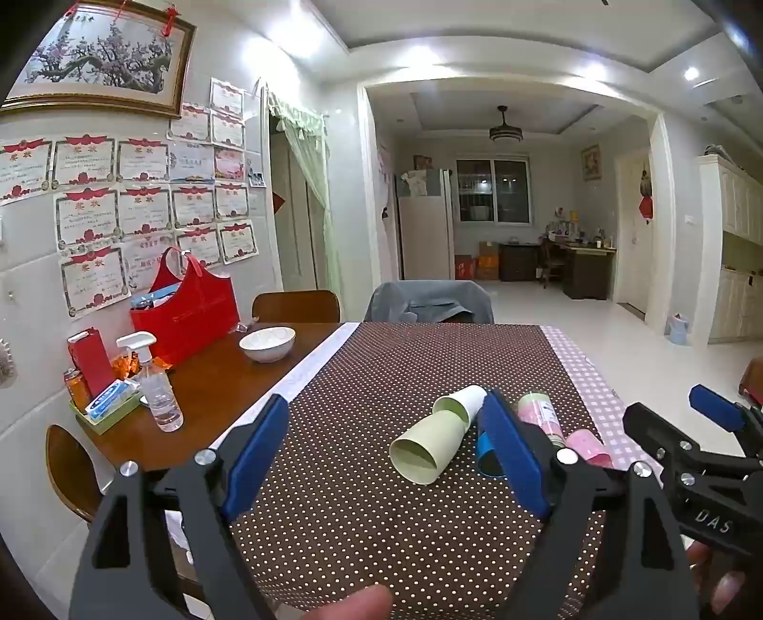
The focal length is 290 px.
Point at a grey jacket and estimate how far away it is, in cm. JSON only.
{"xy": [429, 301], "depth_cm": 119.2}
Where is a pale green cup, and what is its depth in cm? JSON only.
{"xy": [427, 446], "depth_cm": 34.2}
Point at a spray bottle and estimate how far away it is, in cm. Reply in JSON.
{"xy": [155, 387], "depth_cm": 45.2}
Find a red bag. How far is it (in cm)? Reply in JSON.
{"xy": [186, 315], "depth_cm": 82.3}
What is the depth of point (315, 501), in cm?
33.8
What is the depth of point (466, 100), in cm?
289.3
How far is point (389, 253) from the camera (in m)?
3.387
